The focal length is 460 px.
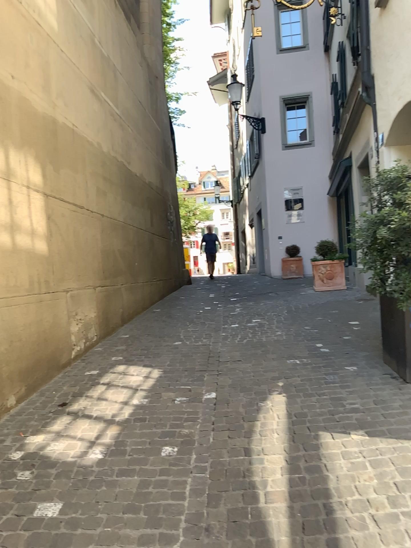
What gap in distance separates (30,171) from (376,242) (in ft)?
9.52

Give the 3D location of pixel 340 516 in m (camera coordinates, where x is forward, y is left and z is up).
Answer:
(1.93, -0.56, -1.03)

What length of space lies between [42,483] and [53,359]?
1.89 m

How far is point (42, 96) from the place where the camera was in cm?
431

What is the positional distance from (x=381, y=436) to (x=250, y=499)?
902 mm

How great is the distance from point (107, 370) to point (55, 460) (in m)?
1.58

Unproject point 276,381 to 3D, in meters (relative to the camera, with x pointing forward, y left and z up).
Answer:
(3.64, -0.55, -0.86)

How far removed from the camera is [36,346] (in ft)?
12.4

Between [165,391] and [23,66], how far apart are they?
9.82ft

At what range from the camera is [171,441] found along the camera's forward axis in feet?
9.04

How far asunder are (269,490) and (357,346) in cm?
253

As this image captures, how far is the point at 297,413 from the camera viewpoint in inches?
117

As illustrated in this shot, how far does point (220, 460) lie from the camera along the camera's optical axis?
2.50 metres

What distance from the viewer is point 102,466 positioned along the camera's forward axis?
8.14ft

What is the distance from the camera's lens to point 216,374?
392 cm

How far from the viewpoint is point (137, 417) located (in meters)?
3.10

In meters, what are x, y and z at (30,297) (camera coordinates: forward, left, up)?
(3.74, 1.44, -0.21)

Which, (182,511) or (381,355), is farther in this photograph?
(381,355)

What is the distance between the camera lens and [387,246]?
11.1 feet
